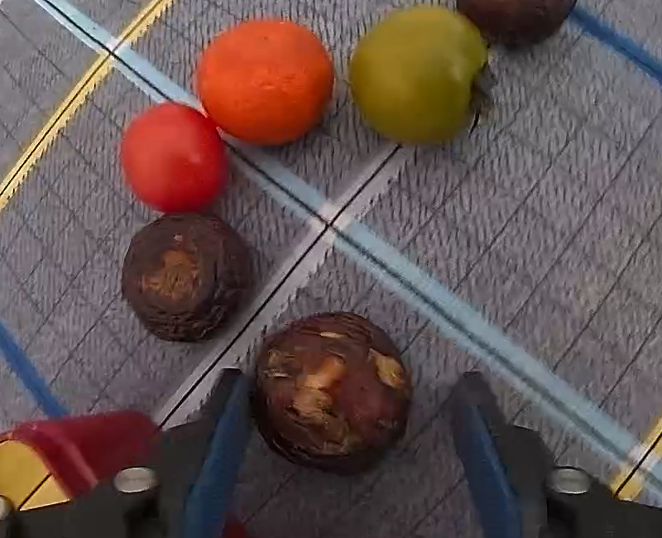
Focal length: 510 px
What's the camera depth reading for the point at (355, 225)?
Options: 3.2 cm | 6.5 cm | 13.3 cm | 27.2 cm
13.3 cm

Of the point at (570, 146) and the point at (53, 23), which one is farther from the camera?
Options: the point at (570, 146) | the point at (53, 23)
the point at (53, 23)

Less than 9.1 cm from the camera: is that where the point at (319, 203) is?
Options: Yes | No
No

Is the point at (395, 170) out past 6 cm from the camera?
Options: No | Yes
Yes

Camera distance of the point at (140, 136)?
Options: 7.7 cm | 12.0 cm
12.0 cm

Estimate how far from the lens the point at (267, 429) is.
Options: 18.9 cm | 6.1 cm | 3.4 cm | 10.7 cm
10.7 cm

